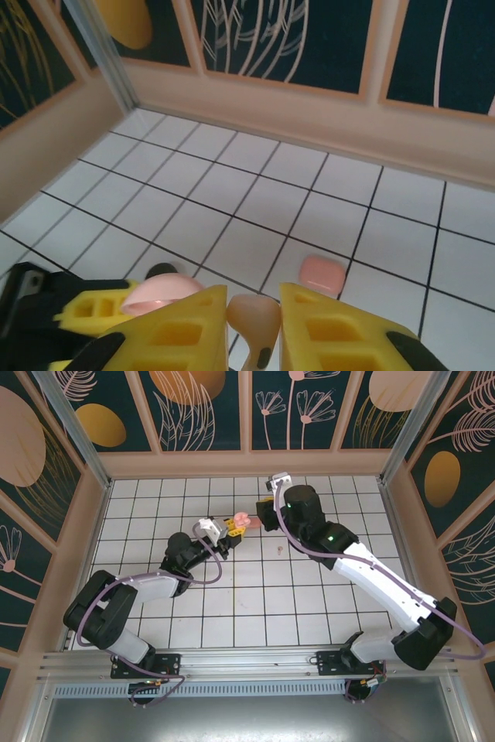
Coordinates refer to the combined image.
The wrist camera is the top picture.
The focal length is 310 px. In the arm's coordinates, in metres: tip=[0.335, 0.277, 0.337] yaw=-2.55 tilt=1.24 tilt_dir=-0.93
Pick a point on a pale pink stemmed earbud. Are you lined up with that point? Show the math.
Pale pink stemmed earbud: pixel (254, 315)
Where the gripper would land if lowered vertically: (254, 301)
Error right in the image ≈ 0.000 m
Error up in the image ≈ -0.005 m
Image right, in the arm's axes = (cos(yaw), sin(yaw)) = (cos(-2.55), sin(-2.55)) = (-0.830, -0.558)
Image up, in the arm's axes = (-sin(yaw), cos(yaw)) = (0.558, -0.830)
Move = error right * image right + error up * image up = 0.000 * (-0.830, -0.558) + (-0.005) * (0.558, -0.830) = (-0.003, 0.004) m
Target = tip + move = (0.335, 0.277) + (-0.003, 0.004) = (0.332, 0.281) m
Length of the move = sqrt((-0.003)^2 + 0.004^2) = 0.005 m
Lined up (within 0.02 m)? 0.005 < 0.02, so yes
